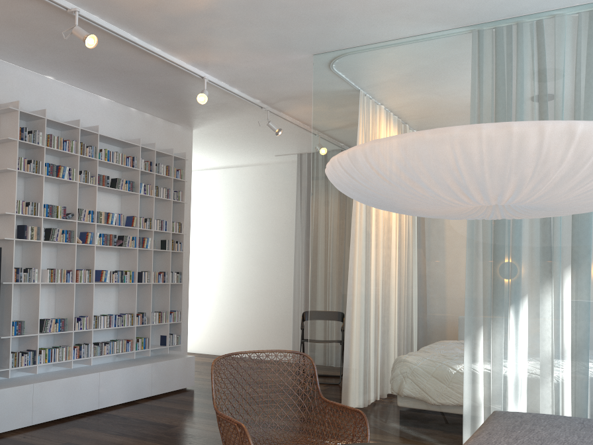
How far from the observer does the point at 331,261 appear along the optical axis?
4.15m

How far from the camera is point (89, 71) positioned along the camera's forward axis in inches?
189

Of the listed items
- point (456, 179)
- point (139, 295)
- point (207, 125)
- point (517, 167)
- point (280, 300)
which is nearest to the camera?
point (517, 167)

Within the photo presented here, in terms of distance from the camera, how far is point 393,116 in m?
4.03

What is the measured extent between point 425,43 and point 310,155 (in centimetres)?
378

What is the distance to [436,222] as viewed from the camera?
3.82 metres

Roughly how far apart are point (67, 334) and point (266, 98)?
2.71 meters

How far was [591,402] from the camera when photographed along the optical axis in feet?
10.8

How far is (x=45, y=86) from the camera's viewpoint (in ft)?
16.2

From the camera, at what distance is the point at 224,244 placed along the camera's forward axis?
8609mm

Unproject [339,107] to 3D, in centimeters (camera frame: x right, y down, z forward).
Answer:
(31, -82, 423)

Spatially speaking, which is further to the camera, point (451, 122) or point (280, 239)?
point (280, 239)

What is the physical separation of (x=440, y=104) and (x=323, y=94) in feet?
2.86

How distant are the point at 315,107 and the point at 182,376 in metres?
3.06

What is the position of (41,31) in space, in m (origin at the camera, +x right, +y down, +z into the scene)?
(-1.73, -1.29, 4.04)

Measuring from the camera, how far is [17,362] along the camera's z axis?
434cm

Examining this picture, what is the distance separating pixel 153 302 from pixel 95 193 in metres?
1.41

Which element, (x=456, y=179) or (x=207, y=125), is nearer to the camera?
(x=456, y=179)

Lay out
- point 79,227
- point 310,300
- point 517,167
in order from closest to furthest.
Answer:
point 517,167
point 310,300
point 79,227

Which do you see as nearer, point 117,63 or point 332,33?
point 332,33

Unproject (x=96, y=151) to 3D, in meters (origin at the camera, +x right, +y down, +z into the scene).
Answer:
(-1.73, -0.61, 5.11)

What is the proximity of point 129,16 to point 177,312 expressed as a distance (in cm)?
311

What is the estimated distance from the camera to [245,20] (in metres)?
3.83
